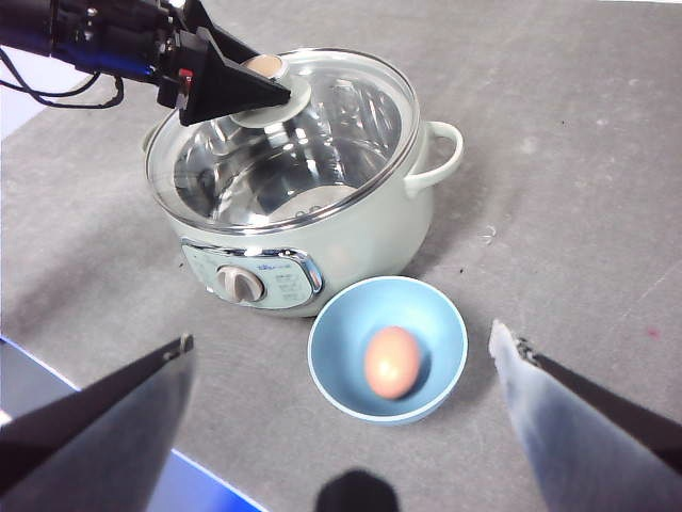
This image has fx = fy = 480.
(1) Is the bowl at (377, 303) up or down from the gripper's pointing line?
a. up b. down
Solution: b
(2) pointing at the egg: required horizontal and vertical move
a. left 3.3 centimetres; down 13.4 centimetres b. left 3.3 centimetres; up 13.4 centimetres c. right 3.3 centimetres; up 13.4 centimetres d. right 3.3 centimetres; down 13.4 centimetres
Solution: d
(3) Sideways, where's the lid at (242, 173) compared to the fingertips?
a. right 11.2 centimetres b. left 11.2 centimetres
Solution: b
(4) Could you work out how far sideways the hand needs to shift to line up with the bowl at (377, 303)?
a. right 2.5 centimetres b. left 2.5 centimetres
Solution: a
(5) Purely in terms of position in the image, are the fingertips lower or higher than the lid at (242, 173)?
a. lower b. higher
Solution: a
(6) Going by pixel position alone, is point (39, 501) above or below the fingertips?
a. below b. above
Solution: a
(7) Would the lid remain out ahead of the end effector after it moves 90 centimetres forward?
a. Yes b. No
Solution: b
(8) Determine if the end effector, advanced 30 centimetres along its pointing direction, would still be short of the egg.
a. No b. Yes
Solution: a
